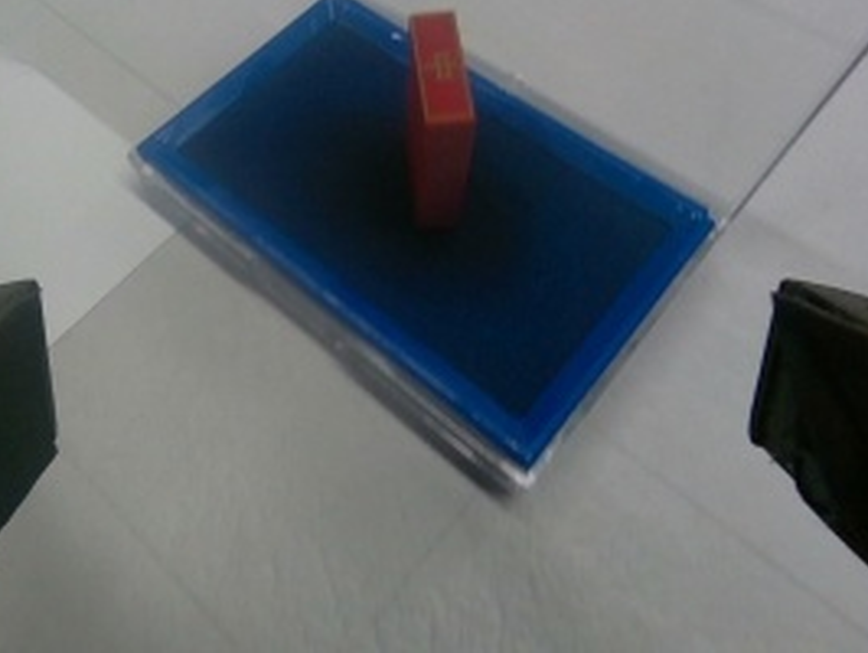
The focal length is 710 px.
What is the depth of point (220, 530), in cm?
16.4
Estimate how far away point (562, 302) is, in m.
0.170
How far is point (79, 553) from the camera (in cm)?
16.4
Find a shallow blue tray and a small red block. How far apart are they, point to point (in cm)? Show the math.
Shallow blue tray: at (298, 246), depth ≈ 18.1 cm
Small red block: at (438, 115), depth ≈ 14.5 cm
Difference across the image ≈ 4.0 cm
Depth difference = 18.1 − 14.5 = 3.6 cm
Distance = √(difference across the image² + depth difference²) = √(4.0² + 3.6²) = 5.4 cm
